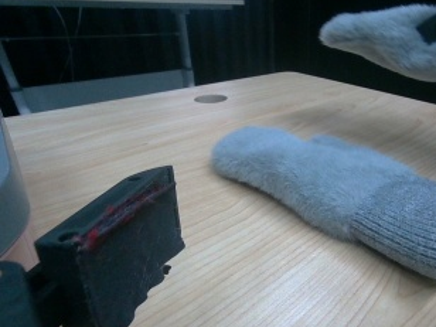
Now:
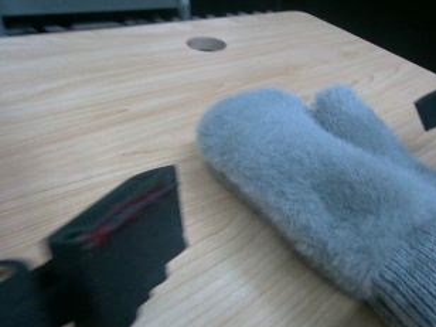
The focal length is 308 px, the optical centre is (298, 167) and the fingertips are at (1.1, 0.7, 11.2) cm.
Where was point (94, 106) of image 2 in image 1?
[121, 143]
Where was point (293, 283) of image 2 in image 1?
[293, 236]
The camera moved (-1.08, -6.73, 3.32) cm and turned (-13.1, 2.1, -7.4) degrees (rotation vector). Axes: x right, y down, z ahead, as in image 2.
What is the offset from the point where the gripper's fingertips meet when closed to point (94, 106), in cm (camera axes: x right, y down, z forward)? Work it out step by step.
In image 1: (121, 143)
Lens distortion: small
Without the rotation = (121, 143) rotated by (13.1, -2.1, 7.4) degrees = (105, 43)
Parallax in y = 43 - 106 = -63 px
Pixels from centre = 43 - 167 = -124 px
Depth = (focal length * move down - pixels from centre * move ahead) / parallax = (308 * (-6.73) - (-124) * 3.32) / (-63) = (-2072.84 - (-411.68)) / (-63) = -1661.16 / (-63) = 26.4 cm
Right of the camera: about -17.8 cm
Down from the camera: about -5.3 cm
From the fingertips = (right, down, depth) - fingertips = (-17.8, -5.3, 26.4) - (1.1, 0.7, 11.2) = (-18.9, -6.0, 15.2) cm
Between the fingers? no
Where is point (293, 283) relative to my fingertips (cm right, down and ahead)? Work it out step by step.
In image 1: (293, 236)
Lens distortion: small
Without the rotation = (293, 236) rotated by (13.1, -2.1, 7.4) degrees = (278, 163)
Parallax in y = 163 - 283 = -120 px
Pixels from centre = 163 - 167 = -4 px
Depth = (focal length * move down - pixels from centre * move ahead) / parallax = (308 * (-6.73) - (-4) * 3.32) / (-120) = (-2072.84 - (-13.28)) / (-120) = -2059.56 / (-120) = 17.2 cm
Right of the camera = (x - centre x) * depth / focal length = (293 - 298) * 17.2 / 308 = -0.3 cm
Down from the camera = (y - centre y) * depth / focal length = (283 - 167) * 17.2 / 308 = 6.5 cm
From the fingertips = (right, down, depth) - fingertips = (-0.3, 6.5, 17.2) - (1.1, 0.7, 11.2) = (-1.4, 5.8, 6.0) cm
Between the fingers? no
